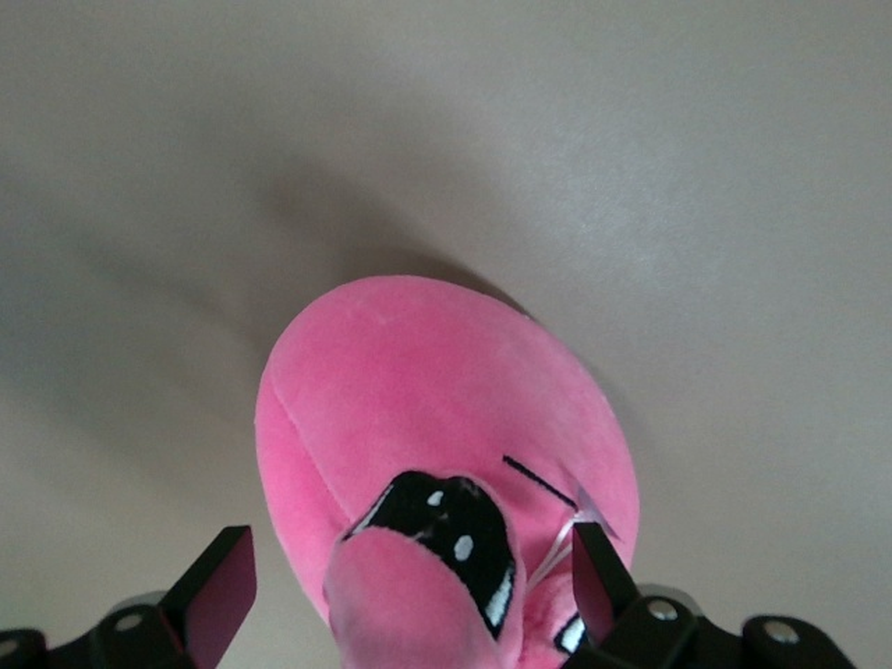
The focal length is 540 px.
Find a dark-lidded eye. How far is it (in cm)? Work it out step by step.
Position in the image: (446, 530)
Edges: (383, 494), (513, 578)
Size in the image = √((513 − 383)² + (578 − 494)²) = 155 px
True size ≈ 3.9 cm
Depth = focal length × true size / size in the image = 540 × 3.9 / 155 = 13.6 cm
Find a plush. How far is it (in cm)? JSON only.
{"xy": [420, 390], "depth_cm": 17.5}
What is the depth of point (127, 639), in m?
0.099
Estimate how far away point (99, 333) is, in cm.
29.9
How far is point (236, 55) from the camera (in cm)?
25.1
